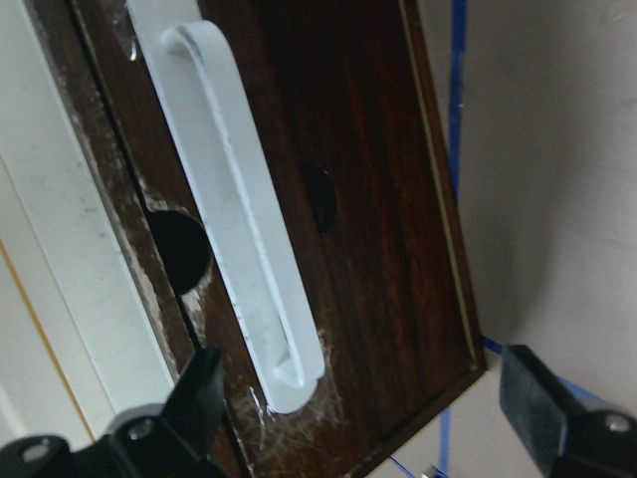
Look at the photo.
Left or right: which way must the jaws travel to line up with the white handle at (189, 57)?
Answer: My answer: left.
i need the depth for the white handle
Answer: I'd say 17.7 cm.
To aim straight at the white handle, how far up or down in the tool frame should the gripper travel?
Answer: Roughly 10.1 cm up.
